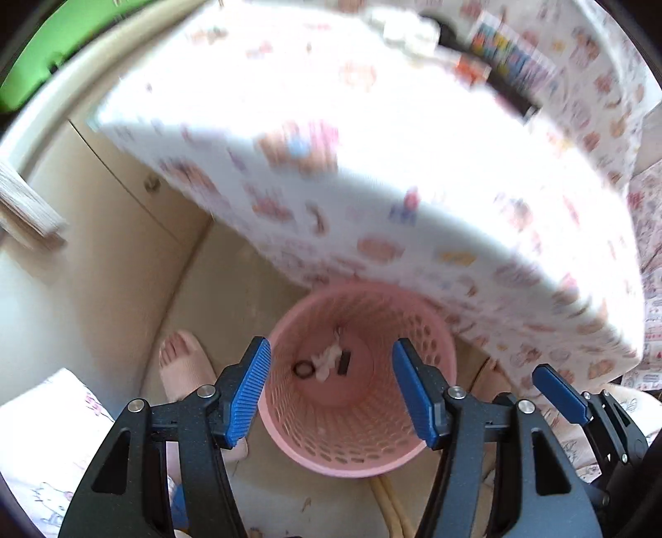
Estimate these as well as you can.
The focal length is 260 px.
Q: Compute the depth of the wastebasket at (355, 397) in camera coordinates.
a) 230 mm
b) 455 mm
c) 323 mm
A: b) 455 mm
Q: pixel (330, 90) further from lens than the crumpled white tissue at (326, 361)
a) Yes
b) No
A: b) No
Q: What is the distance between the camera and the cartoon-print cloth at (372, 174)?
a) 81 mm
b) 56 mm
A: a) 81 mm
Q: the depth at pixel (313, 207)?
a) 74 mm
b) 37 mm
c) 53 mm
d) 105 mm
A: d) 105 mm
